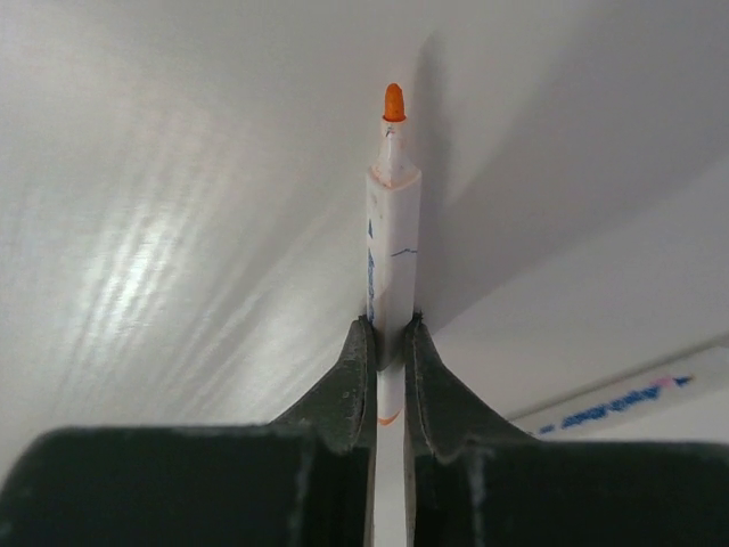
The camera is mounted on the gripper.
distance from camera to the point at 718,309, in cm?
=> ~13.0cm.
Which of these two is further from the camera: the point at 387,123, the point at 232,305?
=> The point at 232,305.
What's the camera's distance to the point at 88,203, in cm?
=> ~13.6cm.
